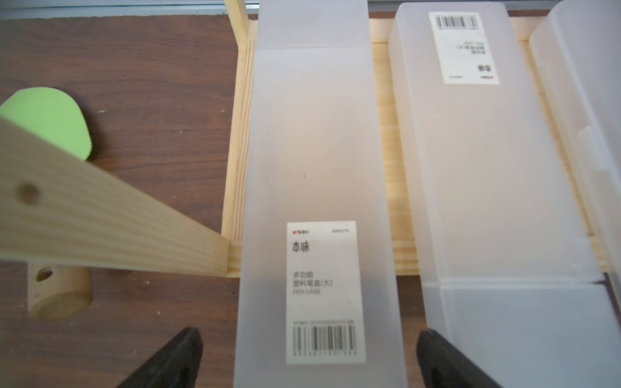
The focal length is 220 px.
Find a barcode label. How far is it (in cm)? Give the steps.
Position in the image: (447, 20)
Edge pixels: (436, 21), (477, 21)
Apparent size = 477 - 436 = 41 px
True size: about 2.6 cm
Distance = focal length * true size / apparent size = 220 * 2.6 / 41 = 14.0 cm
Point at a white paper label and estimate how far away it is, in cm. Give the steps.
Position in the image: (324, 296)
Edge pixels: (286, 293), (360, 291)
Apparent size = sqrt((360 - 286)^2 + (293 - 291)^2) = 74 px
True size: about 3.1 cm
Distance = focal length * true size / apparent size = 220 * 3.1 / 74 = 9.2 cm
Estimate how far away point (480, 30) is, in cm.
13.8
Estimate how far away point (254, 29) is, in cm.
16.9
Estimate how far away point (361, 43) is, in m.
0.14
